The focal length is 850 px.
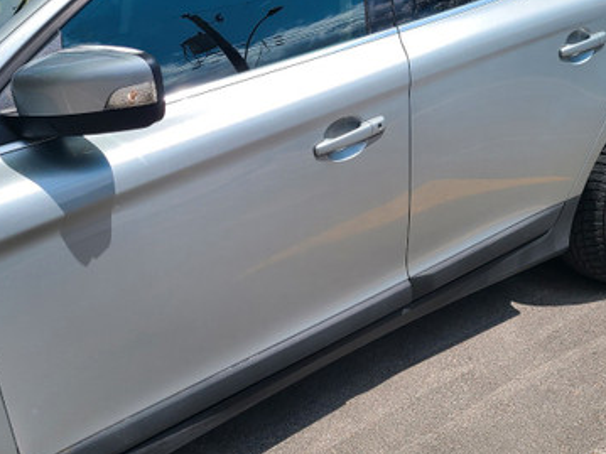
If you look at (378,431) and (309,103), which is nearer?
(309,103)

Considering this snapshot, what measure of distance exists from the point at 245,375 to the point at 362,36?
1.05 metres

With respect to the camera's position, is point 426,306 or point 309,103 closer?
point 309,103

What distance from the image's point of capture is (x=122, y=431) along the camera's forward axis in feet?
7.46

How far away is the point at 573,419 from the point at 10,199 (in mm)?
1953

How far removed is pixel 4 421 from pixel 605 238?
2344mm

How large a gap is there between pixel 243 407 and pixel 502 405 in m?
0.98

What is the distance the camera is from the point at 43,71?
6.13 feet

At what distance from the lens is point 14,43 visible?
80.9 inches

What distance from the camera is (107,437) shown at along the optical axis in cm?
225

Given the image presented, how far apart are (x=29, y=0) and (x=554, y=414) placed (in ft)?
6.90

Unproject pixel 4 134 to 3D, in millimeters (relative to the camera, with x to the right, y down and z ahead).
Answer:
(-691, -217, 2015)

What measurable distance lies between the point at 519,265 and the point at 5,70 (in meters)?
1.97

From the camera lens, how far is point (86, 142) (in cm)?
206

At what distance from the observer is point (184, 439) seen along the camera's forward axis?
2.41 meters

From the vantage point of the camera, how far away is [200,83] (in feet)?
7.38

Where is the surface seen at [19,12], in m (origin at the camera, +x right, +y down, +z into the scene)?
(-0.70, -0.53, 2.13)

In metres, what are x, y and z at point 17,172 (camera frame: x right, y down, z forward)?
(-0.65, -0.13, 1.99)

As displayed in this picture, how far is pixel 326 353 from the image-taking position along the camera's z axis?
2674mm

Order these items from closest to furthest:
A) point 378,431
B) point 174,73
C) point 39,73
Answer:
point 39,73, point 174,73, point 378,431

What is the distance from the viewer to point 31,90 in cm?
187

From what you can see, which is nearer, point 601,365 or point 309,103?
point 309,103

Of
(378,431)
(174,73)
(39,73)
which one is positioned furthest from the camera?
(378,431)
